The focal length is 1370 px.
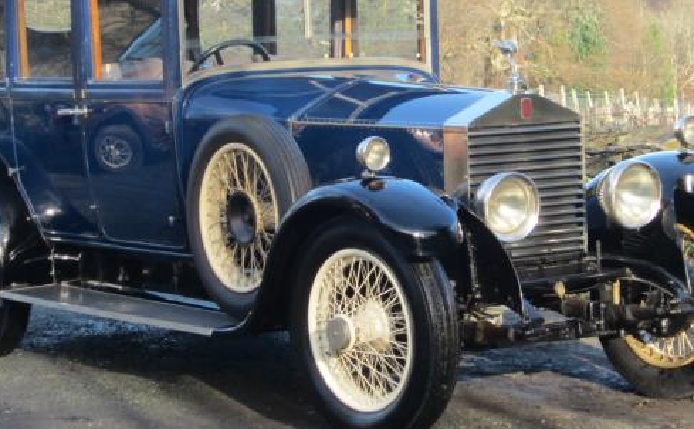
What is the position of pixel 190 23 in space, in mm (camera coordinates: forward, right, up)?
(6498, -741, 906)

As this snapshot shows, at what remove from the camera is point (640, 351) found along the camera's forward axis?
19.9 ft

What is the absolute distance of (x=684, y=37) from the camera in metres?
45.2

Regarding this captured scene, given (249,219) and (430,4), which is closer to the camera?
(249,219)

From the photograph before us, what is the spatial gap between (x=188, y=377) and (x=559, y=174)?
6.98 feet

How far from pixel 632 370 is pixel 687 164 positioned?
3.08 feet

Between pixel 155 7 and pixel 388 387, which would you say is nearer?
pixel 388 387

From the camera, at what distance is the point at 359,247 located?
518cm

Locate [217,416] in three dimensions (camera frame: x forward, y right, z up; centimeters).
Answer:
(579, -54, -85)

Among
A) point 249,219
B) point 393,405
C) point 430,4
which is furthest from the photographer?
point 430,4

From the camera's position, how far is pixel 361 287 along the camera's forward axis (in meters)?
5.29

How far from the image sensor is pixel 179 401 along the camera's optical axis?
614 centimetres

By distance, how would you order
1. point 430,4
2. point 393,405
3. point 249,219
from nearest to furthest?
point 393,405, point 249,219, point 430,4

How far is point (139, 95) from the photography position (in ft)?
21.4

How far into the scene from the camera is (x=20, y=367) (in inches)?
280

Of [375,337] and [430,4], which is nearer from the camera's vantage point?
[375,337]

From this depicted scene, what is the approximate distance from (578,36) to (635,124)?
17.0m

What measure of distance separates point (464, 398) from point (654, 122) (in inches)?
583

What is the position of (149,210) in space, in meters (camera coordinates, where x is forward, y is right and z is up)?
(6.60, -0.95, 0.02)

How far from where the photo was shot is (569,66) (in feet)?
113

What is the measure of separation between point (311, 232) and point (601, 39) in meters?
30.7

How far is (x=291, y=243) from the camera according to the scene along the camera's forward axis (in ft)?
18.0

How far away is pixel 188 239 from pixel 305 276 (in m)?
1.14
